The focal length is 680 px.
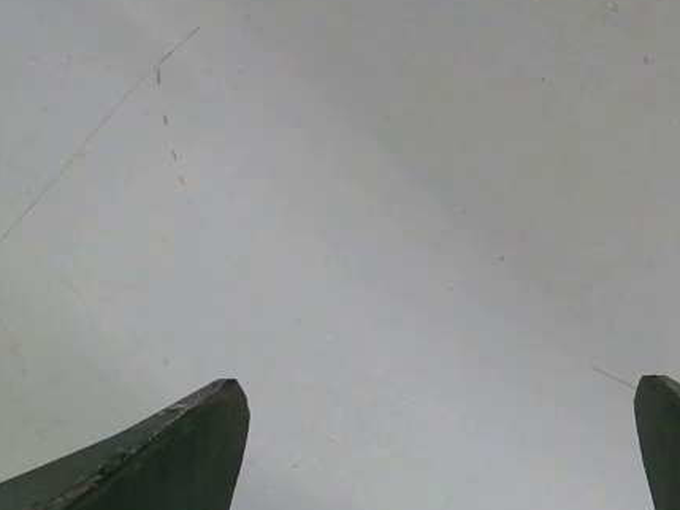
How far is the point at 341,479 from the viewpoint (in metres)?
0.305

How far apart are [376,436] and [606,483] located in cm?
11.3

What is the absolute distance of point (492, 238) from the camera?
0.313 metres

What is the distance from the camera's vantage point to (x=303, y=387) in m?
0.309

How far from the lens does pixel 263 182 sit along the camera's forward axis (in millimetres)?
315

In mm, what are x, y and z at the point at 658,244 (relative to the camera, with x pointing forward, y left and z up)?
(313, -154, 6)

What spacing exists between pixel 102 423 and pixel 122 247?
0.251ft

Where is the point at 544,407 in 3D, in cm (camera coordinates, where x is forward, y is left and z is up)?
(30.7, -9.6, -7.2)

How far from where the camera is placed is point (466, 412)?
30.7 cm

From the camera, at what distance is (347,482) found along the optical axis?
305 millimetres

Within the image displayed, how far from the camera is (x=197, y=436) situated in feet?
0.404

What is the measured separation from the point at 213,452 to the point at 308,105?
21.4 cm

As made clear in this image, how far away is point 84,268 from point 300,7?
0.490ft

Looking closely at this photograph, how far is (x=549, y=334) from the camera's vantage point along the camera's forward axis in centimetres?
31.0

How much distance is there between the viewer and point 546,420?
1.007 feet

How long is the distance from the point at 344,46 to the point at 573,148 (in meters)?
0.116

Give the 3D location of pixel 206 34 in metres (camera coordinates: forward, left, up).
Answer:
(0.320, 0.057, 0.097)

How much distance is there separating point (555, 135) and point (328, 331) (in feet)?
0.462
